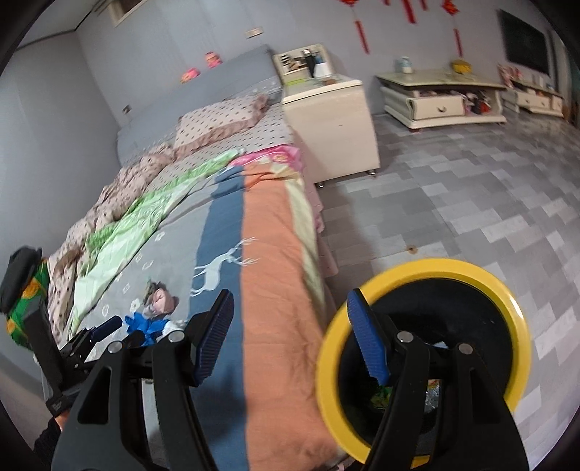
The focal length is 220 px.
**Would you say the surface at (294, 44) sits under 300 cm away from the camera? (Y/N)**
Y

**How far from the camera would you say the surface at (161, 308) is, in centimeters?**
around 40.2 cm

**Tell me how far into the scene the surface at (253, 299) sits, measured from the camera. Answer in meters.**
around 0.350 m

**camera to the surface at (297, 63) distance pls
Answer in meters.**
around 1.519 m

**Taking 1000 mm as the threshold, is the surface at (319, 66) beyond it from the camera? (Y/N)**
Y

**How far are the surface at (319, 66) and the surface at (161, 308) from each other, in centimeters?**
around 171.3 cm

